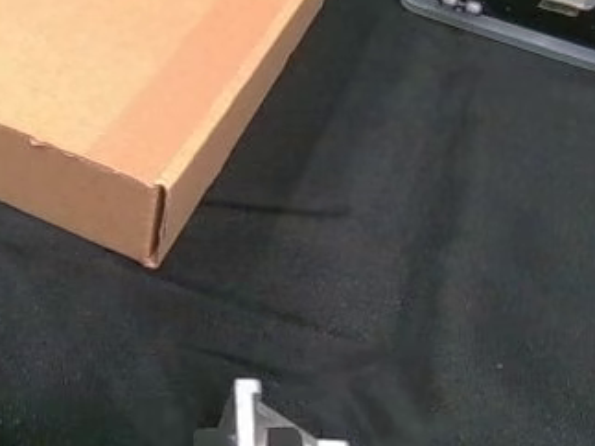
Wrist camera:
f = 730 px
The range from the camera to the point at (x=514, y=59) is 39.1 centimeters.
Between the point at (x=551, y=48) and the point at (x=168, y=422), the one more in the foreground is the point at (x=168, y=422).
The image puts the point at (x=478, y=317) at a depth of 27.0 centimeters.
Seen from the camera, the point at (x=282, y=46) lies at a depth of 31.2 centimeters.
The distance between the lens and the point at (x=343, y=177) is 30.1 centimeters.
The depth at the point at (x=444, y=277) is 27.9 centimeters.
The point at (x=478, y=317) and the point at (x=343, y=177) are 7.5 centimeters apart.
